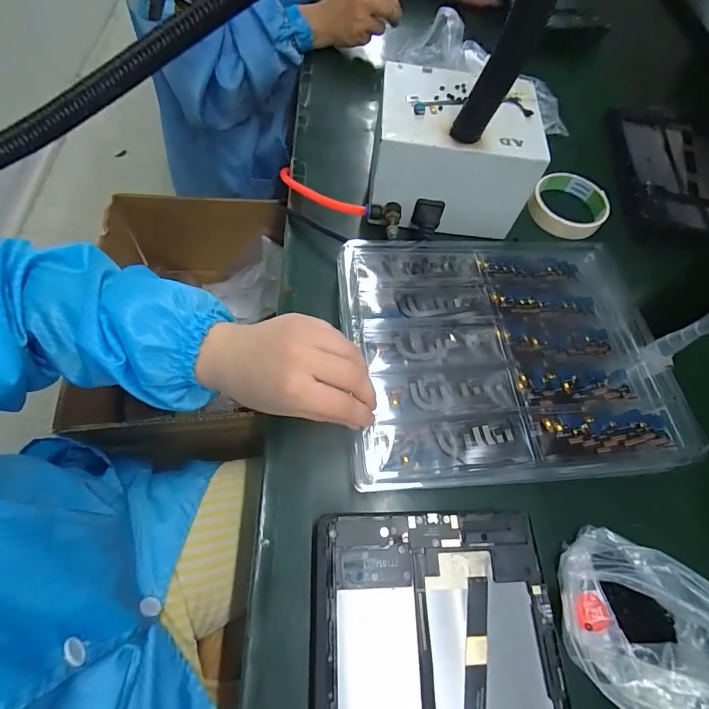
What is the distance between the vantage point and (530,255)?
0.407 m

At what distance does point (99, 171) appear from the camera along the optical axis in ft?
4.790

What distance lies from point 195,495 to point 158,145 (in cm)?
138.6

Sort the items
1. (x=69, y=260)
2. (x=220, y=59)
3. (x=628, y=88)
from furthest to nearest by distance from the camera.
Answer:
1. (x=628, y=88)
2. (x=220, y=59)
3. (x=69, y=260)

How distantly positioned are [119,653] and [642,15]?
1533 millimetres

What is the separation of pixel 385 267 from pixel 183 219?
19.36 inches

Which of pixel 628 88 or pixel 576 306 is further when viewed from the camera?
pixel 628 88

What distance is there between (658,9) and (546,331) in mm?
1140

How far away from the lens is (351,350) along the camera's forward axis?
27.6cm

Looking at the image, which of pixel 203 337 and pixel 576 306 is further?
pixel 576 306

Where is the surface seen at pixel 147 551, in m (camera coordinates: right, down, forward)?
(-0.215, 0.205, 0.413)

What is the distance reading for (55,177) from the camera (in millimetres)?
1446

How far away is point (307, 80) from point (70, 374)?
1.698ft

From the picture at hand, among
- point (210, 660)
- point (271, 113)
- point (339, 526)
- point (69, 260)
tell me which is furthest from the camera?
point (271, 113)

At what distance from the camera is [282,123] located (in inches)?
27.82

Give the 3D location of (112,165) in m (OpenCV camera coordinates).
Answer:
(-0.887, -0.690, 1.456)

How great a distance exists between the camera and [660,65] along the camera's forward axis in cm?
104.6

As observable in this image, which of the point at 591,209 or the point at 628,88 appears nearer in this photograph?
the point at 591,209

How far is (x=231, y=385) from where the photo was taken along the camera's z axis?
10.94 inches

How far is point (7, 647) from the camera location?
23.1 centimetres

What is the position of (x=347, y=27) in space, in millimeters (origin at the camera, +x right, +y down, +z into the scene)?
(-10, -463, 564)

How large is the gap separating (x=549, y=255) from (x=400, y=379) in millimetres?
216

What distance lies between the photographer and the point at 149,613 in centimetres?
36.8
